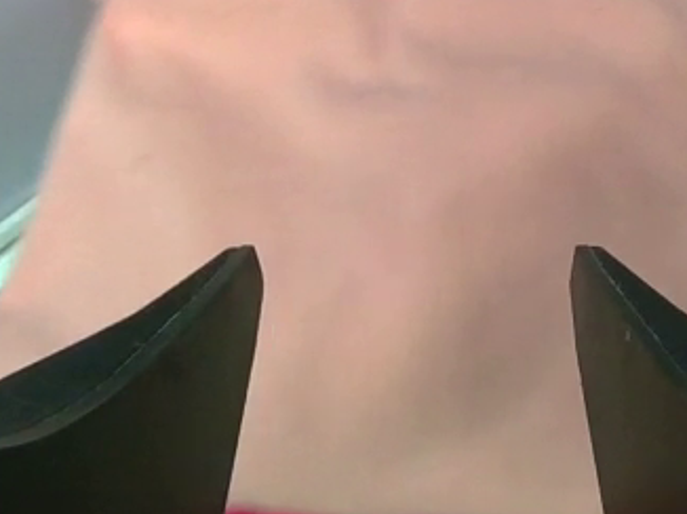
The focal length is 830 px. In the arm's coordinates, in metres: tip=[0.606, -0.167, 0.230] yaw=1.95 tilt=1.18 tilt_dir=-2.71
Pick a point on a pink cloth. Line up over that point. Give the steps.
Pink cloth: at (414, 121)
Going straight down, the gripper lands at: (469, 332)
Gap right in the image: about -0.017 m
Gap up in the image: about 0.069 m
Image right, in the arm's axes = (cos(yaw), sin(yaw)) = (cos(1.95), sin(1.95)) = (-0.370, 0.929)
Image up, in the arm's axes = (-sin(yaw), cos(yaw)) = (-0.929, -0.370)
Move = gap right * image right + gap up * image up = -0.017 * (-0.370, 0.929) + 0.069 * (-0.929, -0.370) = (-0.058, -0.041) m
Target = tip + move = (0.606, -0.167) + (-0.058, -0.041) = (0.548, -0.208) m
Length of the move = sqrt((-0.058)^2 + (-0.041)^2) = 0.071 m
Already lined up (within 0.02 m)? 0.071 >= 0.02, so no
